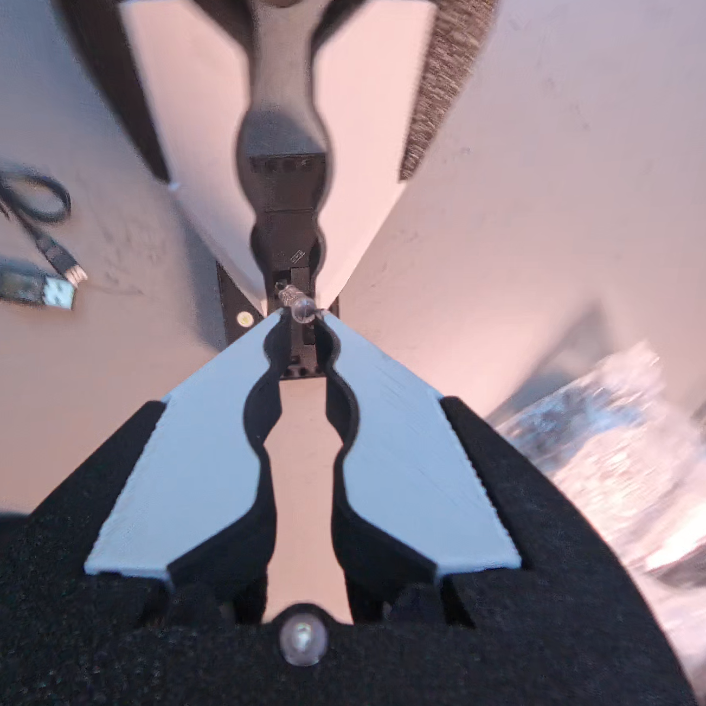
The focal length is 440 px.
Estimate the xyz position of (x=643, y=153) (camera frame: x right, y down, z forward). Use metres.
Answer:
(0.139, -0.096, 0.230)

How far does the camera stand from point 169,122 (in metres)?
0.11

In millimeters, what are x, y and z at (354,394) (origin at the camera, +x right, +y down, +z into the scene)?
(0, 9, 98)

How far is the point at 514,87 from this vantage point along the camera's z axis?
21.1cm

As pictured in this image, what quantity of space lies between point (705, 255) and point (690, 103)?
0.08 metres

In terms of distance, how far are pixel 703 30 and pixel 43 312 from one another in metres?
0.34

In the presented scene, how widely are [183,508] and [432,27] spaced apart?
0.365 feet

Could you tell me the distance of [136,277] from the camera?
21.4 centimetres

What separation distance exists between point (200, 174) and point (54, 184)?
125 millimetres

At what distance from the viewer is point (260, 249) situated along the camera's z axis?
0.455 feet

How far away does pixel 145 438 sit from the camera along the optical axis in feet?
0.27

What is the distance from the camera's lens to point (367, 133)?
0.376ft

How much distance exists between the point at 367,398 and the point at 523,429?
19.5 cm

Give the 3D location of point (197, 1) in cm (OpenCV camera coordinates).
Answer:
(-3.4, -7.5, 9.1)

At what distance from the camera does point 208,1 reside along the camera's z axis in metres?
0.09

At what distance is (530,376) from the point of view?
10.50 inches

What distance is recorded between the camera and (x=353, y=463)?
0.08 m
